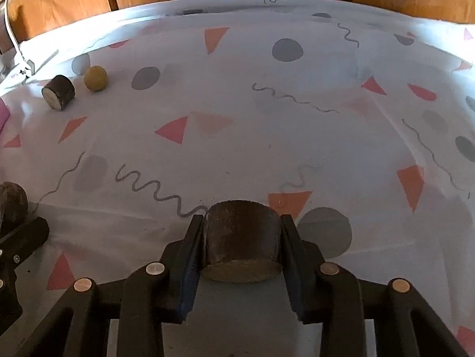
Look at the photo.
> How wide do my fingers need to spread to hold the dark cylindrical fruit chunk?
3.1 cm
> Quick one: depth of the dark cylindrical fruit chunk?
9.2 cm
